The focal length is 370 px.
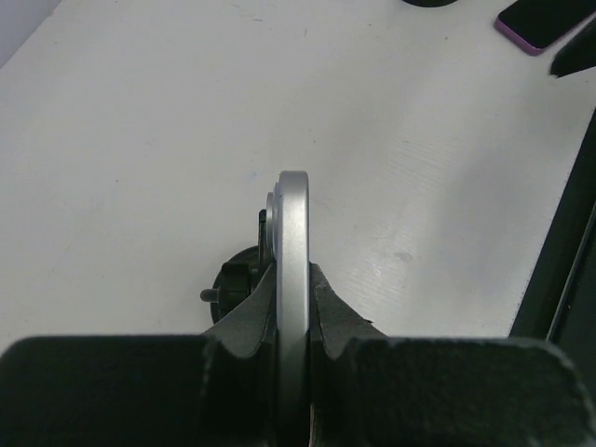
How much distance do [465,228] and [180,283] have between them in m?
0.301

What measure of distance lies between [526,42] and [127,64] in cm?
49.8

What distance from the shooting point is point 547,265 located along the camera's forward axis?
358mm

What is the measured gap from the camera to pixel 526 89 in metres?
0.416

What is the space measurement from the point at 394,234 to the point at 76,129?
405 mm

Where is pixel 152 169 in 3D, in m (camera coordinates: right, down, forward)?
(-0.173, -0.071, 0.427)

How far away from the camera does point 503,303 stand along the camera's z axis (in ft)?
1.146

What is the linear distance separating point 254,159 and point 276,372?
1.177 feet

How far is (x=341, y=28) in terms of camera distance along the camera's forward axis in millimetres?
465

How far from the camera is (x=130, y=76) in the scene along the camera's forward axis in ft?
1.544

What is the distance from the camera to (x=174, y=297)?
379mm

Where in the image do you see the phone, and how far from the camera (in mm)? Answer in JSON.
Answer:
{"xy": [293, 213], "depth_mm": 102}

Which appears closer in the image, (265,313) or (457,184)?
(265,313)

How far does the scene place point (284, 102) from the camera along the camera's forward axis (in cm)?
43.9

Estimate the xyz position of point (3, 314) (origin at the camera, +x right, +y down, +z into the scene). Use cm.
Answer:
(-31.9, 9.1, 38.8)

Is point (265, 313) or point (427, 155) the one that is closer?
point (265, 313)

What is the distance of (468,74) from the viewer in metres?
0.428

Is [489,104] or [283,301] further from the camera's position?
[489,104]
